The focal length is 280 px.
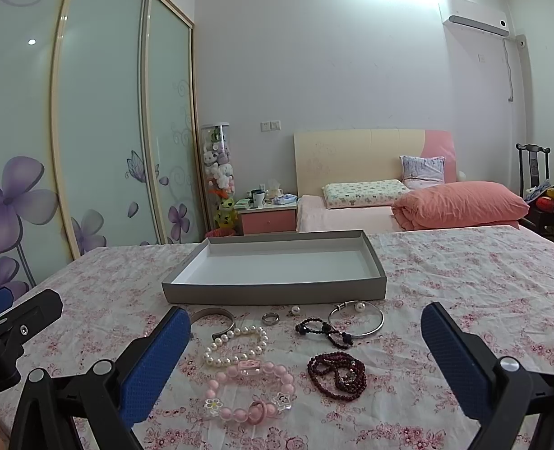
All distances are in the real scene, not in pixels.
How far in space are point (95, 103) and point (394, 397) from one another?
1571 millimetres

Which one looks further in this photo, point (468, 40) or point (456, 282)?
point (468, 40)

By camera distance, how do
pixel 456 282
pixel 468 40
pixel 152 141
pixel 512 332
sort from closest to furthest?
pixel 512 332, pixel 456 282, pixel 152 141, pixel 468 40

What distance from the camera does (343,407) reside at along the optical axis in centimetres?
19.7

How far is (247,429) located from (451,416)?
17.2 cm

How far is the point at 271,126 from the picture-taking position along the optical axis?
2349mm

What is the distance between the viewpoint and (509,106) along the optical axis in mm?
1987

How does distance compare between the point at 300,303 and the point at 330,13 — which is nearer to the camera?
the point at 300,303

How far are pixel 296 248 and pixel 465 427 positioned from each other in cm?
44.4

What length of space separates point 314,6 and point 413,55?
104.2cm

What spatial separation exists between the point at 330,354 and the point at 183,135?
2254 mm

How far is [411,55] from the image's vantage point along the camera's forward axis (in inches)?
79.41

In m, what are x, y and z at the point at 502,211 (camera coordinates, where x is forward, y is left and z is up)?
(1.063, -1.130, 0.073)

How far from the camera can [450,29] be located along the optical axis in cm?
186.0

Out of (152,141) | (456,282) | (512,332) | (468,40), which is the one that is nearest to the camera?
(512,332)

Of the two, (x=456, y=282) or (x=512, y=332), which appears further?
(x=456, y=282)

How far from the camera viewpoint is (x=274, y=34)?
2107 mm

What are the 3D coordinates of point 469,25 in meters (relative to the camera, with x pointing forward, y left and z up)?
(1.745, -1.864, 2.049)

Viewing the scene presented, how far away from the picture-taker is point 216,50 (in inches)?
86.04

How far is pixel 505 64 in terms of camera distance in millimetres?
1849

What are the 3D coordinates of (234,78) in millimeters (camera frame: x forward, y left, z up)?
(2253, 413, 1320)

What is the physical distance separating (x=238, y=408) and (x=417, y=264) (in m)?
0.37

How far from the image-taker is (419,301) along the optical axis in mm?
329
